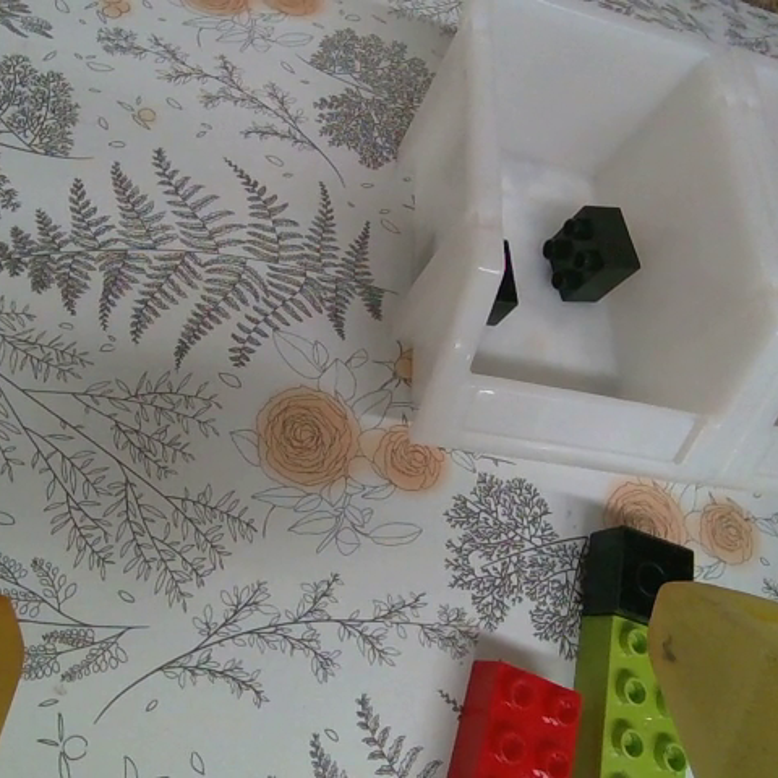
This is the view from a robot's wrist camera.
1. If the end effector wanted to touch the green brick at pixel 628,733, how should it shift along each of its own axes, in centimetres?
9.9 centimetres right, then 12.1 centimetres down, then 6.8 centimetres forward
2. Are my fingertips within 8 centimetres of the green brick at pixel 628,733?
nope
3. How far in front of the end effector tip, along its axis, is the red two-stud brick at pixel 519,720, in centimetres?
about 6.5 centimetres
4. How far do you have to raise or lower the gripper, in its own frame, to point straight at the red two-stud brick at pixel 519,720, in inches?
4.4 inches down
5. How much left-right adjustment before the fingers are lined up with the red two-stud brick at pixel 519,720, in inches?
2.4 inches right
